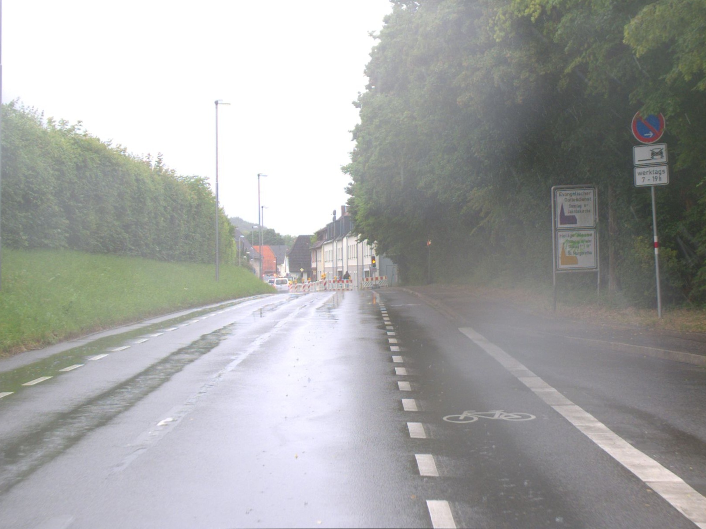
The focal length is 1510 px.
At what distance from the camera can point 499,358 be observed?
65.1 ft

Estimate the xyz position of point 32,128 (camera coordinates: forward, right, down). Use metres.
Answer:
(35.88, -7.61, -3.22)

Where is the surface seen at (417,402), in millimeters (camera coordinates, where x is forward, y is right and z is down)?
(14341, 607, 1300)

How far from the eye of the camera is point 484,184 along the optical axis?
42314 mm

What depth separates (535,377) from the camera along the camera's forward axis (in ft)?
55.9

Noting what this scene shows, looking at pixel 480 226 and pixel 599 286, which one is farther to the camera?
pixel 480 226

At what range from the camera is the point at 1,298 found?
23.8 metres

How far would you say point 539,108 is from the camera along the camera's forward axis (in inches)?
1181

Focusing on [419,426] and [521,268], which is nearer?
[419,426]

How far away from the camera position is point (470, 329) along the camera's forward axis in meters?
26.6

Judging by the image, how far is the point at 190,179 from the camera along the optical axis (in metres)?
67.3

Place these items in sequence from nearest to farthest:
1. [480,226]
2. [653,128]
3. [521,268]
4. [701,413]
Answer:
[701,413], [653,128], [521,268], [480,226]

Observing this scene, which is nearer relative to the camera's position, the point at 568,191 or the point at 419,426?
the point at 419,426

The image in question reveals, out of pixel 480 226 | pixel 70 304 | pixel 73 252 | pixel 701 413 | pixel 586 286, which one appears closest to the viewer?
pixel 701 413

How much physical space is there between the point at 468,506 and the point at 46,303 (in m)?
17.4

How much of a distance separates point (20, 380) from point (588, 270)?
12.1 metres

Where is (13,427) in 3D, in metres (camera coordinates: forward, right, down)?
(12.24, -2.75, 1.32)

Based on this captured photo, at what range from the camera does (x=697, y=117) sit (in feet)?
78.0

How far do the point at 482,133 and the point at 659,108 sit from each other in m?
9.54

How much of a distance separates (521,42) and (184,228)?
40757 millimetres

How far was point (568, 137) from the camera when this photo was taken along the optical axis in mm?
30014

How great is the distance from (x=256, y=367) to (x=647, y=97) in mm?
8442

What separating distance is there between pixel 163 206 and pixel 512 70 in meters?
35.2
